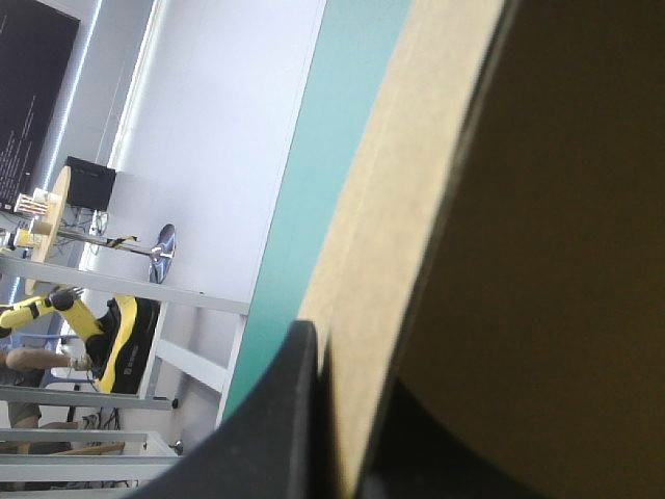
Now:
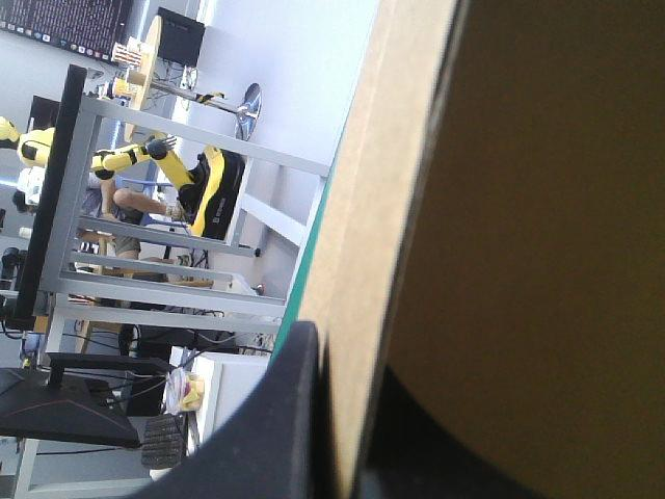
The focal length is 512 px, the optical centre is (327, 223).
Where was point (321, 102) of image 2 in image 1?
[237, 240]
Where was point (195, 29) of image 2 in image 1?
[106, 175]
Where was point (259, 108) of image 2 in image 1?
[174, 248]
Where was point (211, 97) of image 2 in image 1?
[122, 240]
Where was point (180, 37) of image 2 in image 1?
[90, 184]
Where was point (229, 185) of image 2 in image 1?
[142, 331]
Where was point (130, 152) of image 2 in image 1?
[31, 305]
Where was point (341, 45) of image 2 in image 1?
[253, 187]
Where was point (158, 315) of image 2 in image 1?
[59, 493]
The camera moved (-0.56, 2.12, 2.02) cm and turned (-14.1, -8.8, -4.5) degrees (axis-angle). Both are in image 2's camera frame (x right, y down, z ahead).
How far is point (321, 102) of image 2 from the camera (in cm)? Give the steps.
Match in image 1: (237, 240)
Lens distortion: small
Without the rotation = (237, 240) rotated by (14.1, 8.8, 4.5) degrees = (320, 109)
Parallax in y = 109 - 102 = 7 px, too small to triangulate
Estimated depth ~ 195.1 cm
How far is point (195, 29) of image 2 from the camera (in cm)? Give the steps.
Match in image 1: (106, 175)
Lens distortion: small
Without the rotation = (106, 175) rotated by (14.1, 8.8, 4.5) degrees = (194, 34)
Parallax in y = 34 - 29 = 5 px, too small to triangulate
Estimated depth ~ 360.8 cm
